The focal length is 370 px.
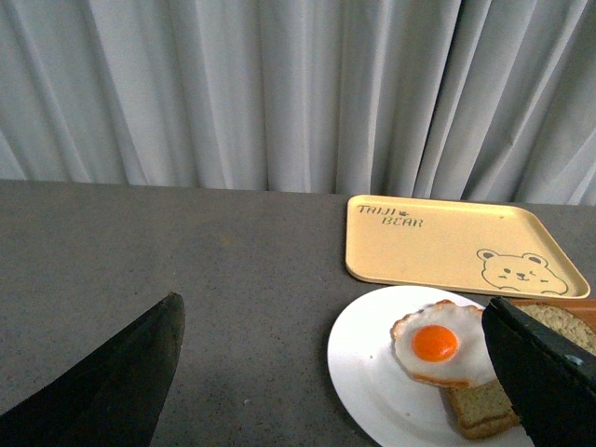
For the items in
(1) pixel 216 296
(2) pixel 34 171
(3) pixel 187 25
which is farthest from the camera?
(2) pixel 34 171

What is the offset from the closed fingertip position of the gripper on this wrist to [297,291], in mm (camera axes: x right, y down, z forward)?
(-9, 59, 370)

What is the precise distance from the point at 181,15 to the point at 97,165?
0.34 meters

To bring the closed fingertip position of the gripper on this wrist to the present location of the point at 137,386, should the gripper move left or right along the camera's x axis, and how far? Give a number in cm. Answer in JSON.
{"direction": "left", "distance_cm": 4.2}

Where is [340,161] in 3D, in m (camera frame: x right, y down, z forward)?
(0.078, -0.123, 0.680)

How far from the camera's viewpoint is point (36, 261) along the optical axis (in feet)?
1.72

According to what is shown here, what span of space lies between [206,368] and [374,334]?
0.18 m

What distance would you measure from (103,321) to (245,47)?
0.45 metres

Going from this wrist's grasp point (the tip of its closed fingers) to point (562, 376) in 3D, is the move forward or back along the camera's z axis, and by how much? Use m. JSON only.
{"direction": "back", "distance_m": 0.029}

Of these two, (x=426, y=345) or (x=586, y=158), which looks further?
(x=586, y=158)

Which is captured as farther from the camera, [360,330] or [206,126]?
[206,126]

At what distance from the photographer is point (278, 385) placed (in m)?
0.36

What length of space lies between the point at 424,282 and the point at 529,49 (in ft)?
1.26

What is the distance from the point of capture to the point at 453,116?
23.75 inches

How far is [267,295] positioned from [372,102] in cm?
34.9

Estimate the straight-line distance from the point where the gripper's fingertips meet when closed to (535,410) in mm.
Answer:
51

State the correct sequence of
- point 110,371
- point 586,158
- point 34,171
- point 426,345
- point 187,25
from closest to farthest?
point 110,371
point 426,345
point 187,25
point 586,158
point 34,171

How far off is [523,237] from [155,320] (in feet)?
2.06

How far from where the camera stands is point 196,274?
0.50m

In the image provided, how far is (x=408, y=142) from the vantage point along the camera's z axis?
62.5cm

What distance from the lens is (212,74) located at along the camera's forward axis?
592 millimetres

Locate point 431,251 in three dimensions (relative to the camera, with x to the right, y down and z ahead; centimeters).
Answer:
(19.6, 3.4, 54.4)

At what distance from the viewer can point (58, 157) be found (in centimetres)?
70.5

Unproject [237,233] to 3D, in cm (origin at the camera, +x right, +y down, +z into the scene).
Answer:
(-9.5, 0.7, 58.8)

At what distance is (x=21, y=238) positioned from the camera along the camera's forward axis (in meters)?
0.57

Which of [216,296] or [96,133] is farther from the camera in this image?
[96,133]

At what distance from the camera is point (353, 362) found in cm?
36.1
